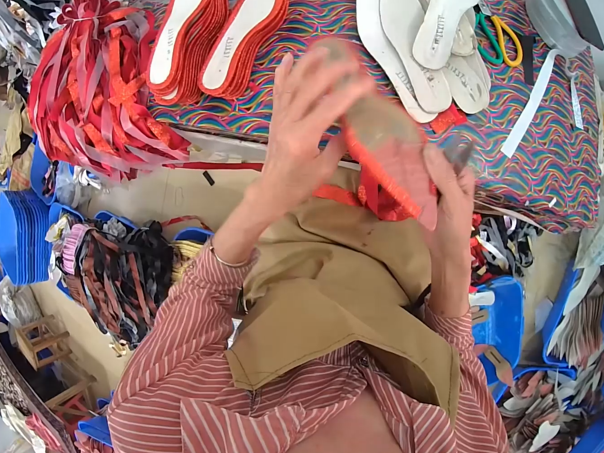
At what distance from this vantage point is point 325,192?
46.9cm

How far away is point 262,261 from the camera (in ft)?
1.67

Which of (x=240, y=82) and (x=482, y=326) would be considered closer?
(x=240, y=82)

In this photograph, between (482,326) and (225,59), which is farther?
(482,326)

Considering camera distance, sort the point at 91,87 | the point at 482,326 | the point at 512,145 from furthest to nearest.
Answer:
the point at 482,326
the point at 91,87
the point at 512,145

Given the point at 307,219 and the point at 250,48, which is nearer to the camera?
the point at 250,48

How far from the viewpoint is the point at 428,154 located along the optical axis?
0.23 meters

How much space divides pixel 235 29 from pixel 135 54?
0.24 metres

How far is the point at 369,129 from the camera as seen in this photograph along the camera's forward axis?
232mm

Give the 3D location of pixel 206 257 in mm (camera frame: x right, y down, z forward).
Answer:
(-119, 41, 334)

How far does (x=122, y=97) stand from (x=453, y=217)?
566 millimetres

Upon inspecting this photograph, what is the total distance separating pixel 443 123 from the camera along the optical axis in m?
0.35

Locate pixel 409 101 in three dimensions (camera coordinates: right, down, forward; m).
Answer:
(0.158, -0.176, 0.350)

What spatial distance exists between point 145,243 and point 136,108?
0.76 meters

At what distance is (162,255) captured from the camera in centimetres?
96.2

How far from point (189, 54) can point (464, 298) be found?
0.53m

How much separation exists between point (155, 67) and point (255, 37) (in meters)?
0.16

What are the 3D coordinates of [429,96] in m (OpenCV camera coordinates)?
(0.188, -0.183, 0.340)

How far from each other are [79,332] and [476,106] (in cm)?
267.6

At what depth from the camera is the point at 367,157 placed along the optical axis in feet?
0.77

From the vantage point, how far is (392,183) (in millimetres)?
232

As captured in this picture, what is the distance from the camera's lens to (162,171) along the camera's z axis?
1222 millimetres

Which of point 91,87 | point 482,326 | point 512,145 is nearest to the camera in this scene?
point 512,145
